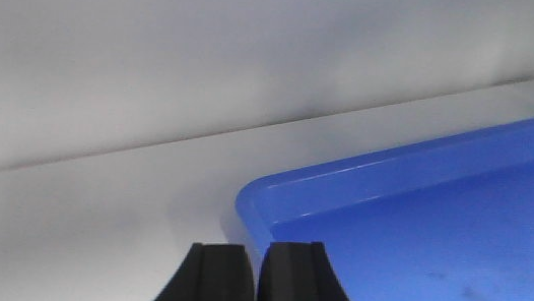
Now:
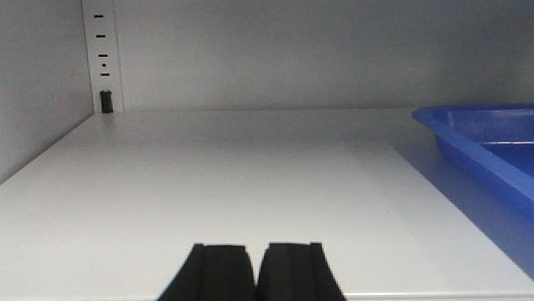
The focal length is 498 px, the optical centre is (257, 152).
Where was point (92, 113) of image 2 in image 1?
out of view
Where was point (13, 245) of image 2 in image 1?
out of view
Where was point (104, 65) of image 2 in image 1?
out of view
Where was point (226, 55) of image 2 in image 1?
[19, 105]
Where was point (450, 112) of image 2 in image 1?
[272, 188]
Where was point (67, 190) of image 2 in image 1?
out of view
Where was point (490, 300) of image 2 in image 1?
out of view
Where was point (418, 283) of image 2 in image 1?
out of view
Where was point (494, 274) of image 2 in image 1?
out of view
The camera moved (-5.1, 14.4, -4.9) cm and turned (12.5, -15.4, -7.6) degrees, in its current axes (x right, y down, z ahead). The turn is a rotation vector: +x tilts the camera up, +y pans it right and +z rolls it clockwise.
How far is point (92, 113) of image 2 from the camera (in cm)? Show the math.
Match in image 1: out of view, so can't triangulate
Depth ~ 53.5 cm
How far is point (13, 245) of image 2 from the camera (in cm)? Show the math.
Match in image 1: out of view, so can't triangulate
Depth ~ 25.6 cm
